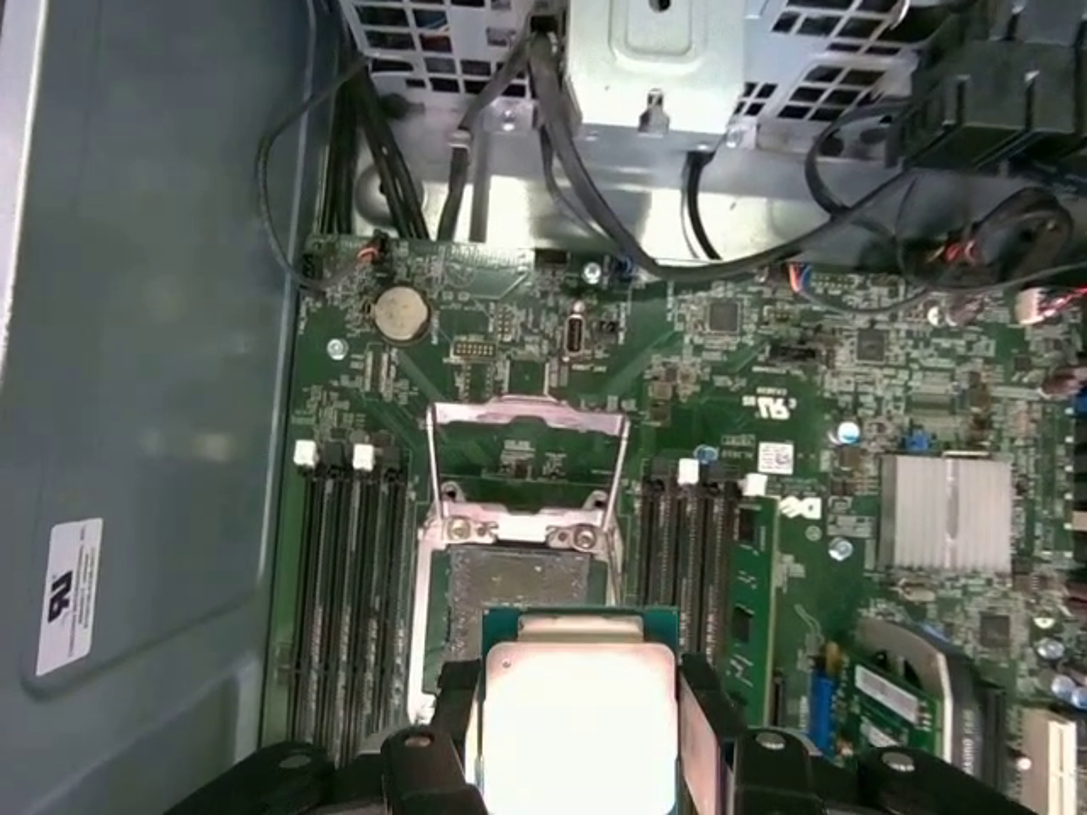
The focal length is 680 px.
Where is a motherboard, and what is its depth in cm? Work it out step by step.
Location: (836, 484)
Edge pixels: (283, 493), (1072, 550)
Size in pixels = √((1072 - 283)² + (550 - 493)²) = 791 px
Real size ≈ 30.0 cm
Distance from the camera = focal length · real size / size in pixels = 680 · 30.0 / 791 = 25.8 cm
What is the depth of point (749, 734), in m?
0.110
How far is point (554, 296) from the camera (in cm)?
25.8
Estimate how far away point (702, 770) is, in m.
0.126
